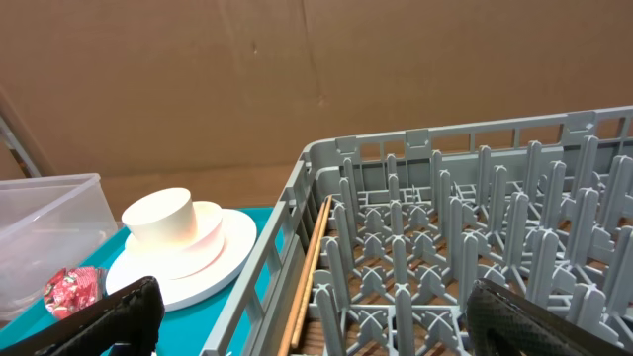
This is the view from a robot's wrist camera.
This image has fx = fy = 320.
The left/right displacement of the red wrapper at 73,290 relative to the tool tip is 28.5 cm to the left.
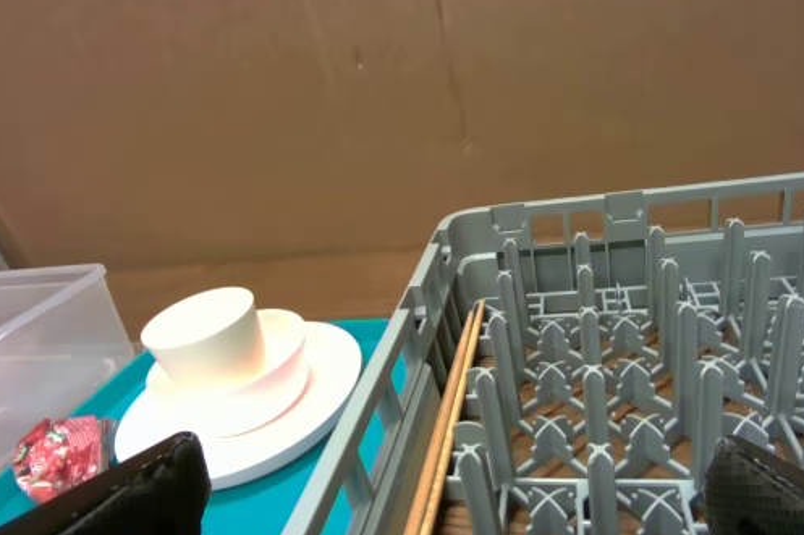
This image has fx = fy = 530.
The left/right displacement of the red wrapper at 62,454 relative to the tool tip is 28.5 cm to the left.
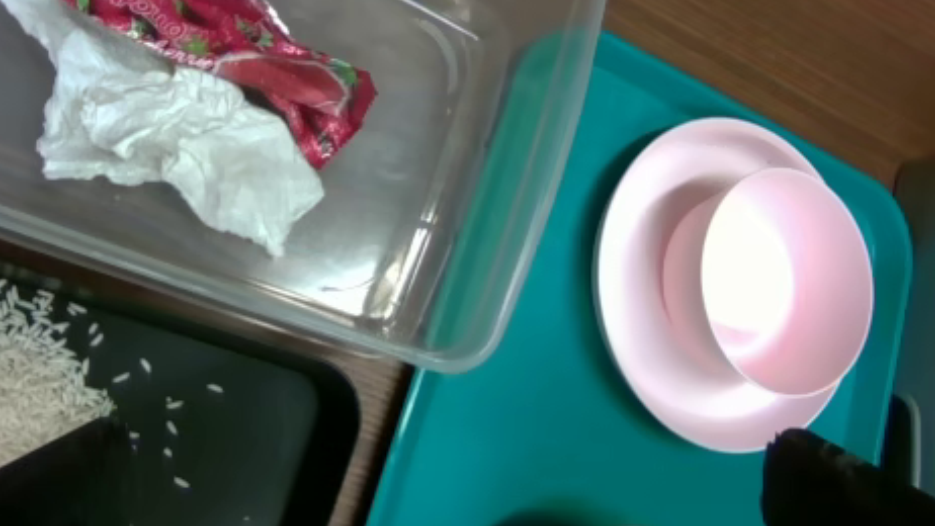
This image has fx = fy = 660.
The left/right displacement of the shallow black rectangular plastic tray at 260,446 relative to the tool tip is 8.5 cm to the left.
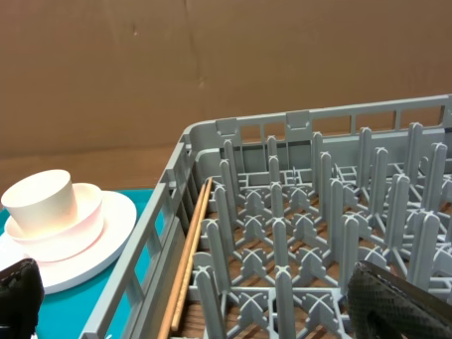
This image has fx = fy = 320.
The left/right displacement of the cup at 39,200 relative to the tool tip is 17.1 cm to the left.
